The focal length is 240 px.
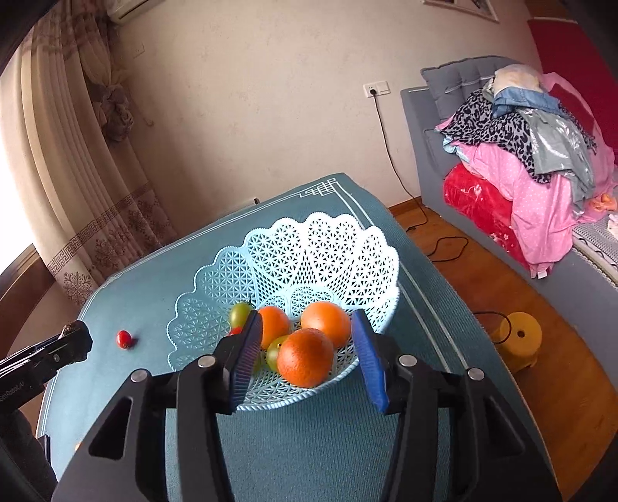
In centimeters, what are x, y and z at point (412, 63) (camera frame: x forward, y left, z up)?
(110.0, -71.8, 130.2)

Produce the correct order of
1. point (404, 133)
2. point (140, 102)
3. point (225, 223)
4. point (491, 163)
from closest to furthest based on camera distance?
point (225, 223)
point (491, 163)
point (140, 102)
point (404, 133)

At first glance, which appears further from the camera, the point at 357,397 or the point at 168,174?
the point at 168,174

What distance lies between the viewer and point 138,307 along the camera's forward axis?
14.09 inches

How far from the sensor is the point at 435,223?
56.94 inches

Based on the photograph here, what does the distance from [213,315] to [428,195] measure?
5.523 ft

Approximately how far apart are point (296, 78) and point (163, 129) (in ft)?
2.812

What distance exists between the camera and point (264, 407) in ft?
0.363

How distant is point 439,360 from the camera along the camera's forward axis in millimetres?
151

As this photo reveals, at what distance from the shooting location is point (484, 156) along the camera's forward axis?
86.6cm

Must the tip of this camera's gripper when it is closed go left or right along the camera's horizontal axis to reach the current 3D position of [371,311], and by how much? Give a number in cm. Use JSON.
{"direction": "right", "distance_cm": 5.1}

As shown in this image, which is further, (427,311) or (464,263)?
(464,263)

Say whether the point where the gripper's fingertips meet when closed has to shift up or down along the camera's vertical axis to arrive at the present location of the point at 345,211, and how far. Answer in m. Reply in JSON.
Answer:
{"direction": "up", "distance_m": 0.106}

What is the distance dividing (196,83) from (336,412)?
1.571 m

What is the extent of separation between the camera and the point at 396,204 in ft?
5.371

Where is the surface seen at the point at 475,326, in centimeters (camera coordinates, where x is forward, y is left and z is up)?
(15.8, -14.4, -6.1)

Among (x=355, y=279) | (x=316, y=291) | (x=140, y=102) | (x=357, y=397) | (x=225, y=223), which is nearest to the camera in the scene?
(x=357, y=397)

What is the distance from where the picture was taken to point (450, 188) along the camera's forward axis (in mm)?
1192

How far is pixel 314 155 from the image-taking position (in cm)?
138.4

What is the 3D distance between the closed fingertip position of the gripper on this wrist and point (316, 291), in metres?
0.122

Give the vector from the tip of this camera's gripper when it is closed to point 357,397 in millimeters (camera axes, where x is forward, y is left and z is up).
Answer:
(23, -37, -70)

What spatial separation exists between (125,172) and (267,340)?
4.775ft

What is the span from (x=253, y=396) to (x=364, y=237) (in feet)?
0.551

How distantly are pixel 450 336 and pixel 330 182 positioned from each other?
41.9cm

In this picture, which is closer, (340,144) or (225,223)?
(225,223)

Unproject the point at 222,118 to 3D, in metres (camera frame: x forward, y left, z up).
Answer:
(1.169, 0.496, 0.803)

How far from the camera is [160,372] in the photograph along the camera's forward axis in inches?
8.89
